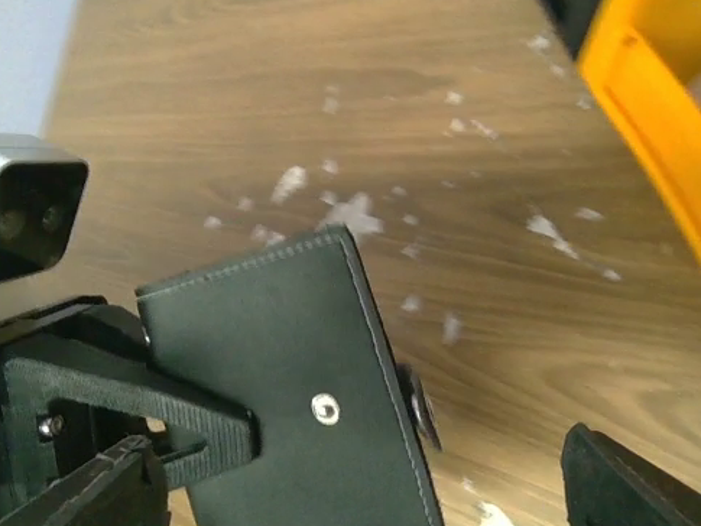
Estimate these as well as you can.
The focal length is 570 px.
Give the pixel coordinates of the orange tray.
[678, 177]
